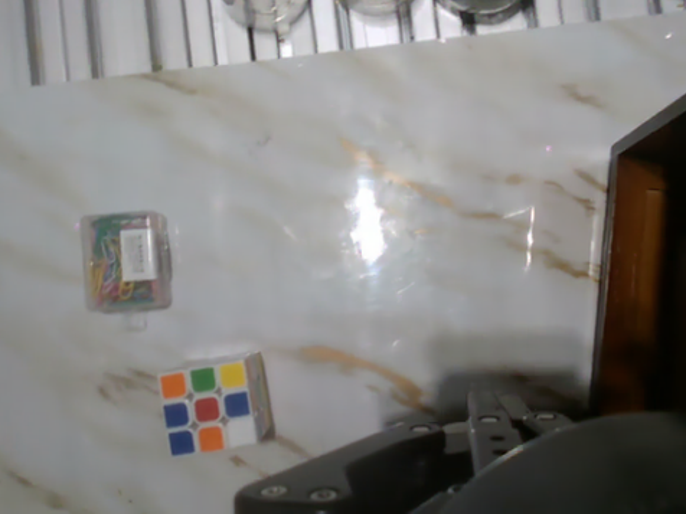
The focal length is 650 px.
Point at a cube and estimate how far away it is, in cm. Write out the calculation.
Location: (218, 415)
Endpoints: (163, 413), (268, 396)
Size in the image = √((268 - 163)² + (413 - 396)²) = 106 px
Real size ≈ 6.9 cm
Depth = focal length · real size / size in the image = 650 · 6.9 / 106 = 42.3 cm
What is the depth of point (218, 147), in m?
0.473
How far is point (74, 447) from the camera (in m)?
0.465
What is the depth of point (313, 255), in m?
0.468
